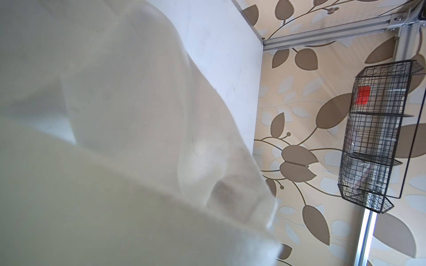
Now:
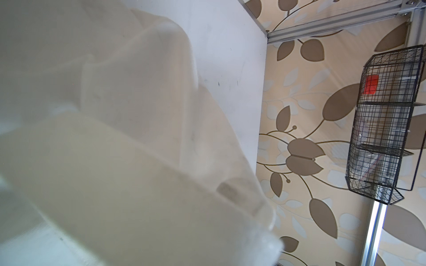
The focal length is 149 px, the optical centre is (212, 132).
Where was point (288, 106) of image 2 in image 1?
[282, 113]
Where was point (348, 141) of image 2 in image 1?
[340, 149]
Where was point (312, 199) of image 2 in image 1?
[305, 205]
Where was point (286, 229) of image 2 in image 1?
[280, 235]
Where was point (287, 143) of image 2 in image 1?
[282, 150]
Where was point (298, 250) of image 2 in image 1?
[291, 257]
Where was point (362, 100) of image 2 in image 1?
[355, 109]
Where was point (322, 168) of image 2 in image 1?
[315, 175]
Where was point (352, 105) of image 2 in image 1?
[344, 114]
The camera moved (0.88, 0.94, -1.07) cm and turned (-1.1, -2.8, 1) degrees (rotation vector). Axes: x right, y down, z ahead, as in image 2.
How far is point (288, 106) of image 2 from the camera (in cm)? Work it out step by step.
In image 1: (282, 113)
Lens distortion: small
With the camera's turn undone = (282, 113) rotated by (1.1, 2.8, -1) degrees = (291, 108)
Parallax in x = 291 - 288 = 3 px, too small to triangulate
Estimated depth ~ 64.4 cm
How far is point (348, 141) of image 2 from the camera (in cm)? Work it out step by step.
In image 1: (340, 149)
Lens distortion: small
With the camera's turn undone = (340, 149) rotated by (1.1, 2.8, -1) degrees = (353, 144)
Parallax in x = 353 - 348 = 5 px, too small to triangulate
Estimated depth ~ 53.4 cm
